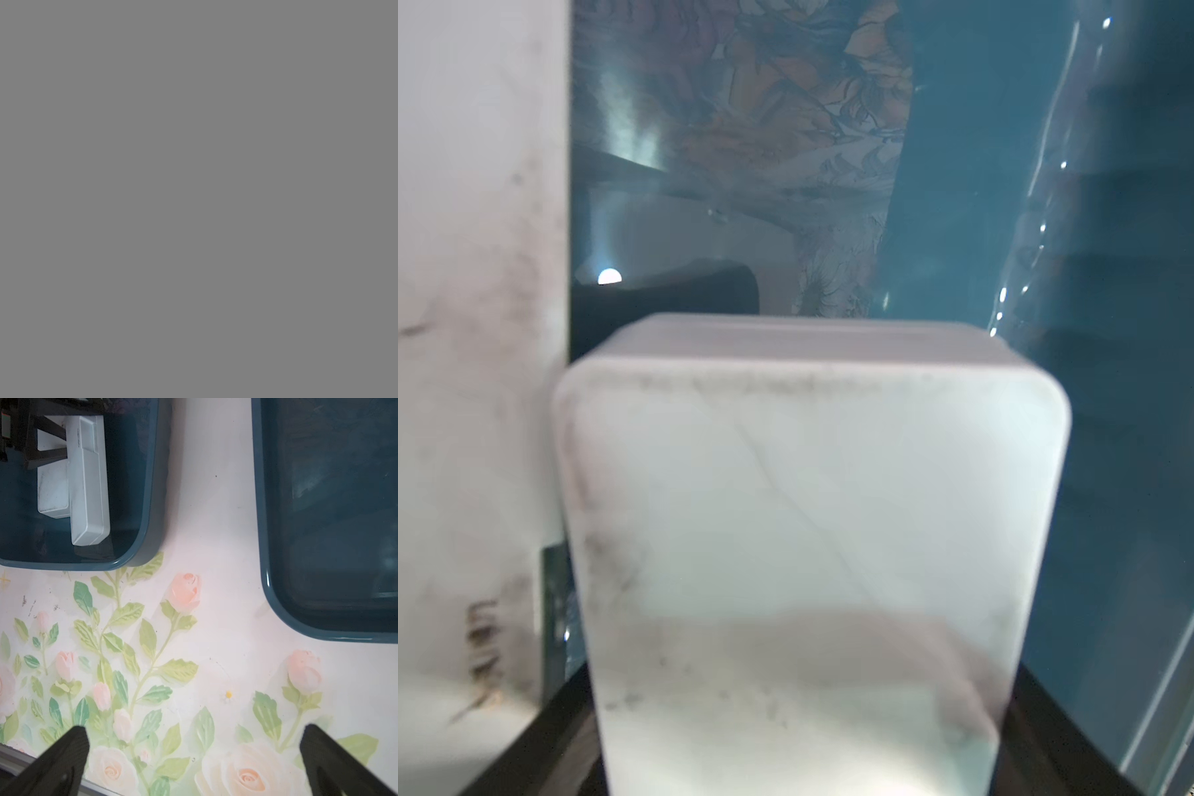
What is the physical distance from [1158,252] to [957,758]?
12.6cm

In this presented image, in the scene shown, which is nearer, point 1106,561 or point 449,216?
point 449,216

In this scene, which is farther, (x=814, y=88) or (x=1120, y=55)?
(x=1120, y=55)

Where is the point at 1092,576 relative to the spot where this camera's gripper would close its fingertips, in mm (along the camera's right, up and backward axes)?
(84, -1, -32)

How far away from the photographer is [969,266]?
0.130m

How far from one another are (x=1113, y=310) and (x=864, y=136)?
8.6 cm

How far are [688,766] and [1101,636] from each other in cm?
12.0

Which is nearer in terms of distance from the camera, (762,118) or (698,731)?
(698,731)

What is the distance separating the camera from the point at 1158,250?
0.389ft

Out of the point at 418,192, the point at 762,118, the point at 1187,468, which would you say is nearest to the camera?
the point at 418,192

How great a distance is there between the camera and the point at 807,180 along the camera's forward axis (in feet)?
0.317

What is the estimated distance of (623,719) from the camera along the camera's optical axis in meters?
0.066

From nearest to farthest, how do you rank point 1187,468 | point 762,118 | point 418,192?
point 418,192, point 762,118, point 1187,468

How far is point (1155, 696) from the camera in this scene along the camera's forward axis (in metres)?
0.118

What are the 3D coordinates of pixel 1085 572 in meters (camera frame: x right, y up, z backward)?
(0.084, -0.048, -0.130)

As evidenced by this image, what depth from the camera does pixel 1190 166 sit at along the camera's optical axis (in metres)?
0.114

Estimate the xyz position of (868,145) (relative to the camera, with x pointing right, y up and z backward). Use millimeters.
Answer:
(17, 55, -101)

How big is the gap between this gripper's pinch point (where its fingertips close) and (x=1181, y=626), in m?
0.099

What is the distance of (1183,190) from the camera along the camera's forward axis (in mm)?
115

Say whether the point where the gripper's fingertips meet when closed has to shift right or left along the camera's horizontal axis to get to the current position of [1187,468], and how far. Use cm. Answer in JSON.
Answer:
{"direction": "right", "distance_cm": 9.8}

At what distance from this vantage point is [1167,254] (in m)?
0.117

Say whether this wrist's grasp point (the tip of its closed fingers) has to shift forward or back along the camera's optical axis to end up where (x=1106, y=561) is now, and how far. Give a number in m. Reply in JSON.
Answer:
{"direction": "forward", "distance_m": 0.029}

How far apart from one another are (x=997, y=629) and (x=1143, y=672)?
0.313 ft

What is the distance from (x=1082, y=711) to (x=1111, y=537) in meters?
0.049

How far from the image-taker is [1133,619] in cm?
12.1

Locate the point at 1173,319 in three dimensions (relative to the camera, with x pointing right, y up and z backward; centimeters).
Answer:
(10.0, 2.0, -11.6)

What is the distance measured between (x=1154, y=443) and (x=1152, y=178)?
2.69 inches
